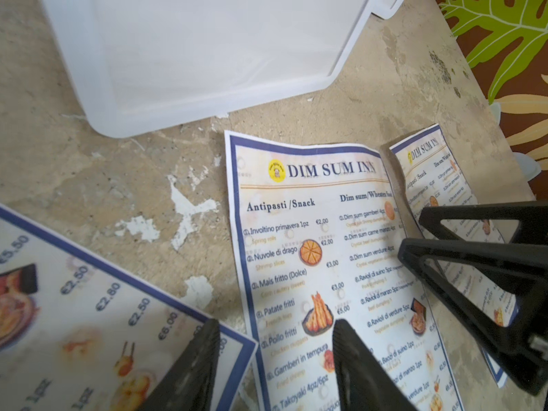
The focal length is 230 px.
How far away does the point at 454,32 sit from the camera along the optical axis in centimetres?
49.8

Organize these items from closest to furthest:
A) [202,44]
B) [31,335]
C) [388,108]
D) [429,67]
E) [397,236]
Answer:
[31,335] → [202,44] → [397,236] → [388,108] → [429,67]

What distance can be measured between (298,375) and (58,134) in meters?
0.144

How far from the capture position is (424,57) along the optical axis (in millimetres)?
327

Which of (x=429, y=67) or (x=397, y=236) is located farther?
(x=429, y=67)

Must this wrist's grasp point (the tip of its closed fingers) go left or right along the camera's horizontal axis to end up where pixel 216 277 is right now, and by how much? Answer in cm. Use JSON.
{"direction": "left", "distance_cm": 2.9}

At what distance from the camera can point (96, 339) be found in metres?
0.082

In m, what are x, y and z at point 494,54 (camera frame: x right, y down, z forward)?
(0.449, -0.288, 0.454)

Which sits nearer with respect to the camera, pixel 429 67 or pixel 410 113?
pixel 410 113

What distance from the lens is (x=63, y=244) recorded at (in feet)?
0.279

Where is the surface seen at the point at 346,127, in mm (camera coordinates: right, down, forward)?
(60, -60, 188)

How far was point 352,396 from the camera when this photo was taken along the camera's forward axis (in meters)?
0.079

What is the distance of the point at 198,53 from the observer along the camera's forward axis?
9.7 centimetres

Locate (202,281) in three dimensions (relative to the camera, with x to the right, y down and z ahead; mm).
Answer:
(-32, 32, 104)

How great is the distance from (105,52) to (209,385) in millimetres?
112

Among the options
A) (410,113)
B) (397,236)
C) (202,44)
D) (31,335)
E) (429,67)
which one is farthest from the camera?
(429,67)

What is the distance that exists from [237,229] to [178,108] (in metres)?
0.061

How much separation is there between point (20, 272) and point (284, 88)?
148 millimetres

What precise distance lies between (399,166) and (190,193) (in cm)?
18.6

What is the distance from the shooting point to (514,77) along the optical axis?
1.433 feet

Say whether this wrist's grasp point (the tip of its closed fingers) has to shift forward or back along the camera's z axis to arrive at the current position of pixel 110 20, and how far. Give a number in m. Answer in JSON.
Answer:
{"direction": "back", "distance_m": 0.025}

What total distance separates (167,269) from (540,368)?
17.2cm

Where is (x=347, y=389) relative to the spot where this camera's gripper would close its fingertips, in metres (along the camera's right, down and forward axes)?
(0.024, 0.011, -0.014)

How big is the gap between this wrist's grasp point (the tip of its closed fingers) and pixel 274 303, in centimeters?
2.0

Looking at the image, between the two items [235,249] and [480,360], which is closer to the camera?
[235,249]

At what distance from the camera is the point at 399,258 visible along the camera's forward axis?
0.150 metres

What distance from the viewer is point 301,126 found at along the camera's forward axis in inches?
6.38
